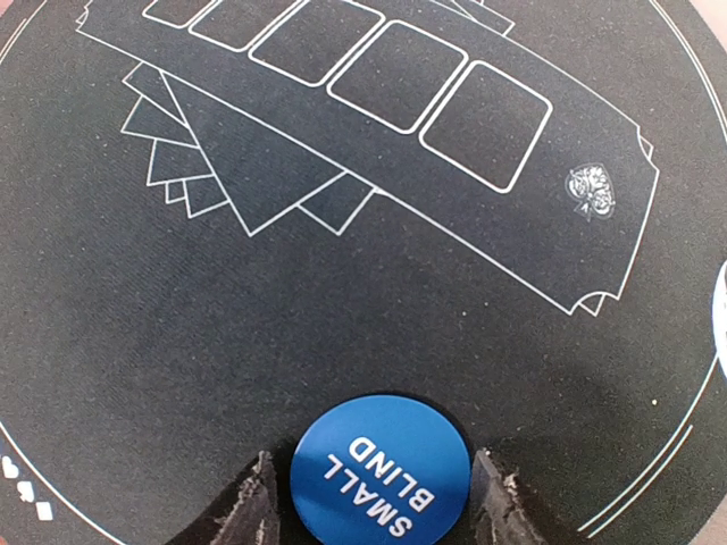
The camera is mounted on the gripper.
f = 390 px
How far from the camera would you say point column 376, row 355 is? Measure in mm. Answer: 101
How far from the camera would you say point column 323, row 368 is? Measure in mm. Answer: 100
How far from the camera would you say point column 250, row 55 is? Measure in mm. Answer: 121
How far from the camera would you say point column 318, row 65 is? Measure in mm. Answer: 120
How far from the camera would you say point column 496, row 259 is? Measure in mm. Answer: 107
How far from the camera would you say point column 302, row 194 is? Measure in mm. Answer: 110
